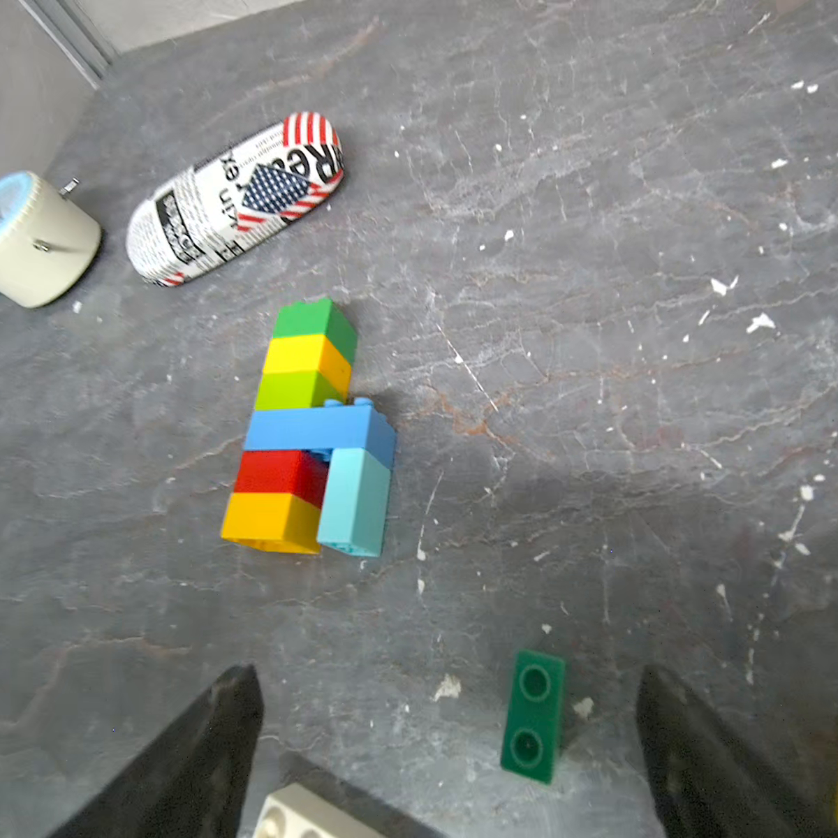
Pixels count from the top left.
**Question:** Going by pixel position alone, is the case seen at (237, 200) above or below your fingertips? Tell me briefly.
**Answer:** In the frame, the case seen at (237, 200) is above the fingertips.

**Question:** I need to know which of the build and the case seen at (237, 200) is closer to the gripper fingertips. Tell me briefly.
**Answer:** The build is the nearer one.

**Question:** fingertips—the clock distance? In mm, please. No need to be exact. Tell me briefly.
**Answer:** I'd put it at 411 mm.

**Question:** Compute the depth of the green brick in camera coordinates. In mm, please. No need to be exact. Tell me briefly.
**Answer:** Estimated at 145 mm.

